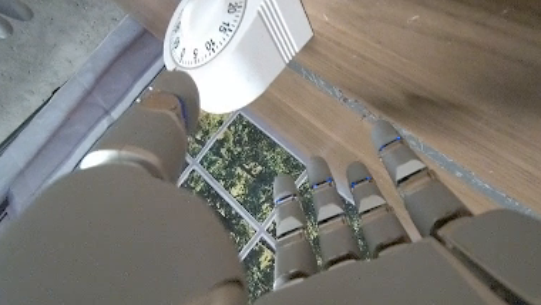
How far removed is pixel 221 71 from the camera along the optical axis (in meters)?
0.201

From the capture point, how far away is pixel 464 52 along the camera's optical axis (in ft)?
0.440

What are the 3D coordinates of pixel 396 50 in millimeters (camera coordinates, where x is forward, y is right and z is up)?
(170, 69, 50)

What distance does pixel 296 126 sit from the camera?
435mm

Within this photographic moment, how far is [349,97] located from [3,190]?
0.868 meters

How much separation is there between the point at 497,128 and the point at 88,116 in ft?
2.714

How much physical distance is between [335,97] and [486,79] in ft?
0.481

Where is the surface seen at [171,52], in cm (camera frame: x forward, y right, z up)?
(22.6, -6.3, 5.9)

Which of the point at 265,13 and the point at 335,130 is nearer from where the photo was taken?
the point at 265,13

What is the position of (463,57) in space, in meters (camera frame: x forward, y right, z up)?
(0.137, 0.086, 0.038)

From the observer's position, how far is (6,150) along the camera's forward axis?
84.7 cm

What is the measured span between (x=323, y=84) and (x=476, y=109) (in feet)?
0.451

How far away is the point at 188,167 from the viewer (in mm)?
640

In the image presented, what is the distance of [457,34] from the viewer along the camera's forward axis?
0.131m

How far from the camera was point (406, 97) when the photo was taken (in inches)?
7.61

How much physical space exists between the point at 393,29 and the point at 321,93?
0.441 ft

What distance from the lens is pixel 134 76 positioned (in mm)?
790

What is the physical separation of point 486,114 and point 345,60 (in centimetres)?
9.7

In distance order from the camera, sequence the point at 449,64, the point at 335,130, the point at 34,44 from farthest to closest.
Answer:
the point at 34,44 > the point at 335,130 > the point at 449,64

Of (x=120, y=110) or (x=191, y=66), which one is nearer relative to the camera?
(x=191, y=66)

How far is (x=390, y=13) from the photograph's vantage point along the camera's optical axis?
0.154m

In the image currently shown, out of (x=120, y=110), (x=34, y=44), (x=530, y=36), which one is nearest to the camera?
(x=530, y=36)

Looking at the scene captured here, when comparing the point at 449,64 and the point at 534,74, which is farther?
the point at 449,64
